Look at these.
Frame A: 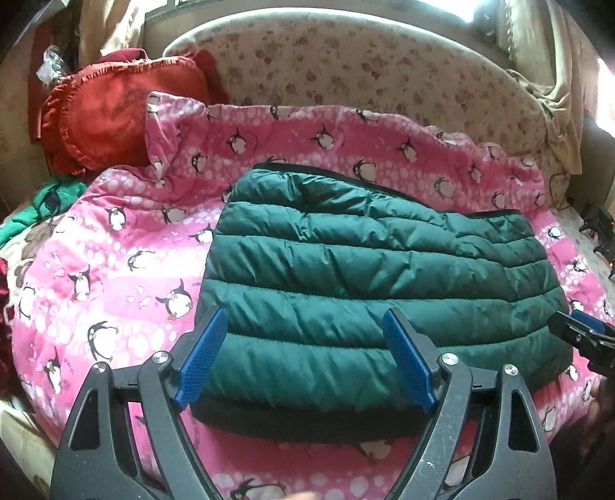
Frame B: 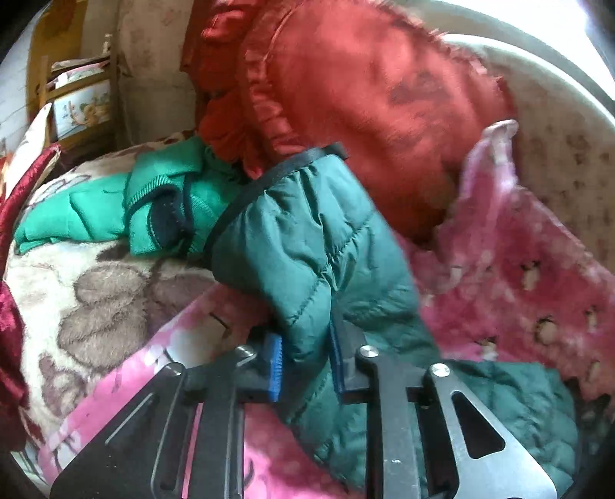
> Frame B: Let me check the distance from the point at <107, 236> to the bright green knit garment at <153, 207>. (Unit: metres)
Measured in 3D, the distance from the point at <107, 236> to the bright green knit garment at <153, 207> is 0.052 metres.
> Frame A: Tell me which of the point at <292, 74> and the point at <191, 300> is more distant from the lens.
Depth comparison of the point at <292, 74> and the point at <191, 300>: the farther is the point at <292, 74>.
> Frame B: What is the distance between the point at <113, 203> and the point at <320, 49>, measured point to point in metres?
The distance from the point at <113, 203> to the point at <320, 49> is 0.222 metres.
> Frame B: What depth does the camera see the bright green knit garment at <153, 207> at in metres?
From the lens, the bright green knit garment at <153, 207> is about 0.152 metres away.
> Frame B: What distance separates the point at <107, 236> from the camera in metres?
The camera is separated from the point at <107, 236> by 0.145 metres.
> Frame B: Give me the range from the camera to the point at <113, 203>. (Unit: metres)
Along the camera's viewing axis, the point at <113, 203> is 0.159 metres out.
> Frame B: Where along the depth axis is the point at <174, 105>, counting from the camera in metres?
The image puts the point at <174, 105> at a depth of 0.629 metres.
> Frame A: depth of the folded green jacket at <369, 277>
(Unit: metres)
The distance between the camera and the folded green jacket at <369, 277> comes out to 0.169 metres.
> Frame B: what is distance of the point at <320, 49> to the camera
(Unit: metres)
The camera depth at the point at <320, 49> is 0.141 metres.
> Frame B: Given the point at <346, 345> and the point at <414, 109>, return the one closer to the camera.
Looking at the point at <346, 345> and the point at <414, 109>, what sits nearer the lens is the point at <346, 345>.
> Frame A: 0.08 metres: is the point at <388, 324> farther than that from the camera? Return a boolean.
true
